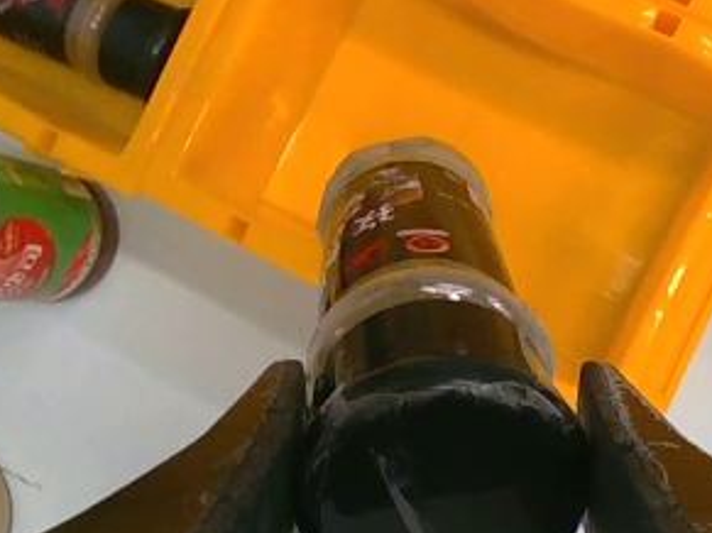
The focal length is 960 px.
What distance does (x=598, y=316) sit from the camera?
0.344 m

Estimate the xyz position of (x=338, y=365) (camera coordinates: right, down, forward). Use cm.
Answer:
(-0.2, 1.4, 13.3)

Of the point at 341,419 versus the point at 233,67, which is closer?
the point at 341,419

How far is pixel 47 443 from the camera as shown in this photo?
1.302 feet

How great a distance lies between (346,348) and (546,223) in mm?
227

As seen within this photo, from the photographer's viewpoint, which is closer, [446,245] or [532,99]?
[446,245]

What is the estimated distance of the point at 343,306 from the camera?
150 millimetres

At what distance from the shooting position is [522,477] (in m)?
0.119

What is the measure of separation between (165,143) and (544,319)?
0.483ft

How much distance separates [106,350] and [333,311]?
0.261m

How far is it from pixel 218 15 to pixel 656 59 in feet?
0.450

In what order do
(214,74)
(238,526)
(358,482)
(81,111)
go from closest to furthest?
(238,526) < (358,482) < (214,74) < (81,111)

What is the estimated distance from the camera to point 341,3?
35.3 centimetres

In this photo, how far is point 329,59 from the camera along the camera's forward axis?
0.369 meters

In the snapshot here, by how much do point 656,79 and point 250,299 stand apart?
17.3 cm

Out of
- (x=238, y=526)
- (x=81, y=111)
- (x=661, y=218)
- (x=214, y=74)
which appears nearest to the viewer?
(x=238, y=526)

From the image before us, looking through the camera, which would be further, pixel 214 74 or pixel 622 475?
pixel 214 74

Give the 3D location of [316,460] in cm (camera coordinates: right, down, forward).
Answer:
(-0.5, 2.4, 11.9)

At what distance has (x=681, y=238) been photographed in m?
0.301

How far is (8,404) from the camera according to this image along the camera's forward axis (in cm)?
40.2

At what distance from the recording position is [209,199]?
0.300 metres

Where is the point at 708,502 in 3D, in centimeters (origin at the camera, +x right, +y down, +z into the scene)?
(3.3, 2.2, 8.7)
